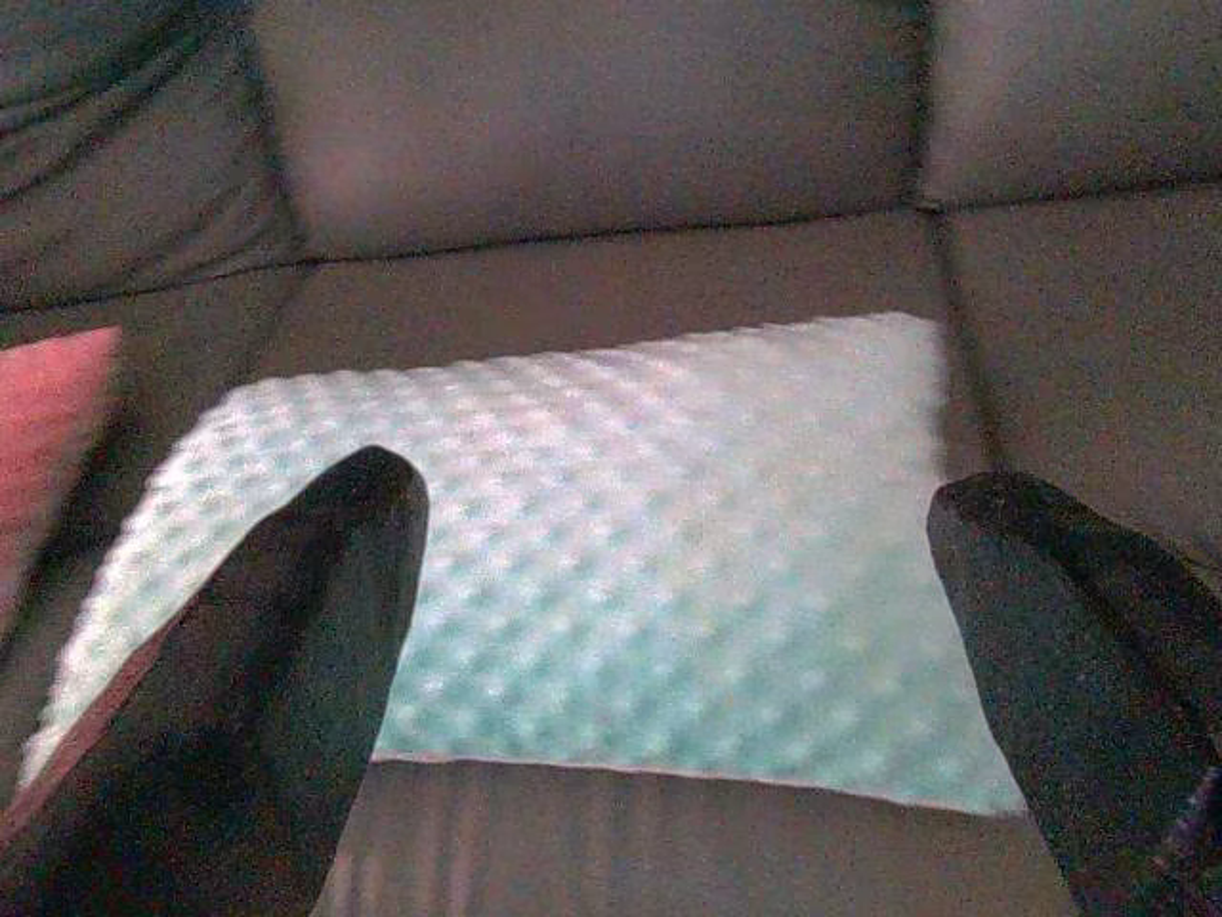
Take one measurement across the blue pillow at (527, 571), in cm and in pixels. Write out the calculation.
Physical size ≈ 20.0 cm
Edges: (522, 762), (533, 355)
Size in the image = √((533 − 522)² + (762 − 355)²) = 407 px
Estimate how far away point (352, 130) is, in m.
0.618
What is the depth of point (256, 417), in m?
0.414
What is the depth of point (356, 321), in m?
0.620
